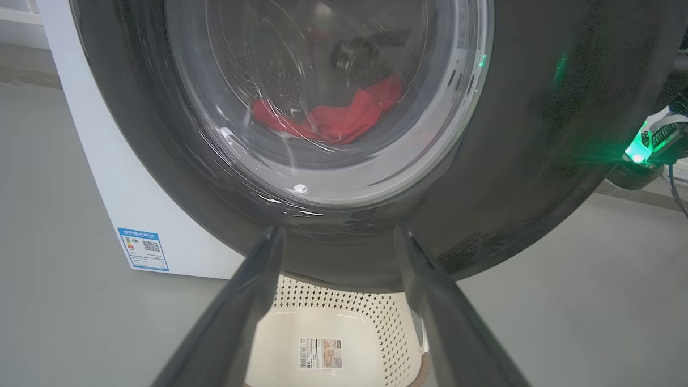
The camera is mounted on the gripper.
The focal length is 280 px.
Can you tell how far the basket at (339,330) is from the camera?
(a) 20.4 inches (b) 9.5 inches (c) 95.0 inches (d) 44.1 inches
(a)
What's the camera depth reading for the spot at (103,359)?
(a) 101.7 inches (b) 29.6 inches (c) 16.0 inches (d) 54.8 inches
(c)
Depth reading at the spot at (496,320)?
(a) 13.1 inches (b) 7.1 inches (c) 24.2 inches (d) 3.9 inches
(c)
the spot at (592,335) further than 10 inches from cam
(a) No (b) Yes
(b)
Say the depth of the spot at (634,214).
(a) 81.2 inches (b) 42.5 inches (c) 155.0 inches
(b)
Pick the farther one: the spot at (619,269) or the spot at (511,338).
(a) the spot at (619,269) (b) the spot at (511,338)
(a)
